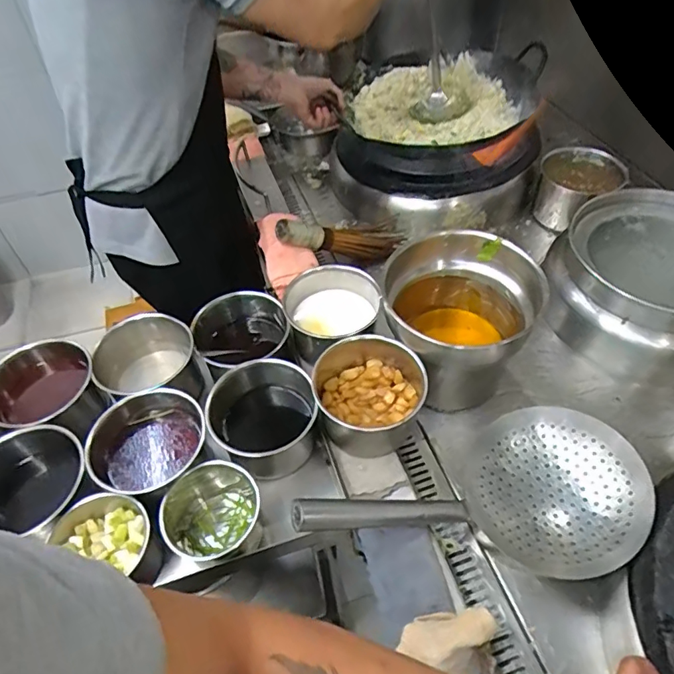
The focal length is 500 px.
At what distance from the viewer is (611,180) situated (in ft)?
3.35

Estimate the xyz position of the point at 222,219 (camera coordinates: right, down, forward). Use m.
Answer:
(-0.251, -0.259, 1.099)

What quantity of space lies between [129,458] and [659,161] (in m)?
1.44

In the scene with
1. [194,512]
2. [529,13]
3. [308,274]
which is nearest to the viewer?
[194,512]

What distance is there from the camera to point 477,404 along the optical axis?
33.17 inches

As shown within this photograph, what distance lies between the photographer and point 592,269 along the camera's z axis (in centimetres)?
86.8

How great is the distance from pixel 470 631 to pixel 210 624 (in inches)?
12.97

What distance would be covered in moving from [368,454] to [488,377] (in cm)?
23.0

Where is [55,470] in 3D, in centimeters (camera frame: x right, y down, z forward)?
(-41.7, 19.7, 74.1)

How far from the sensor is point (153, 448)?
2.374 ft

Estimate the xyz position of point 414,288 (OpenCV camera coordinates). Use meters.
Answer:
(0.131, -0.081, 0.841)

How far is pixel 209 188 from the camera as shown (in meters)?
0.96

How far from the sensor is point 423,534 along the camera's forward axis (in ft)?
2.12

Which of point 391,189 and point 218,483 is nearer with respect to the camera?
point 218,483

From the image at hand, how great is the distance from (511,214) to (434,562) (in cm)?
79.0

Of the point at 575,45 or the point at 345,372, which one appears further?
the point at 575,45

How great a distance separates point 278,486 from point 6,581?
1.825 feet

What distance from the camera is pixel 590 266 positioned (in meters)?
0.87

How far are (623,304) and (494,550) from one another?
475 millimetres

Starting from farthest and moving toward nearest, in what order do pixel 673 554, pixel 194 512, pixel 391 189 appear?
pixel 391 189 → pixel 194 512 → pixel 673 554

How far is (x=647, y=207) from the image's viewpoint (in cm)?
90.2

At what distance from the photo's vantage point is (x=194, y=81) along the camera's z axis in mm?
734

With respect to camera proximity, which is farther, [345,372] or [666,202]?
[666,202]
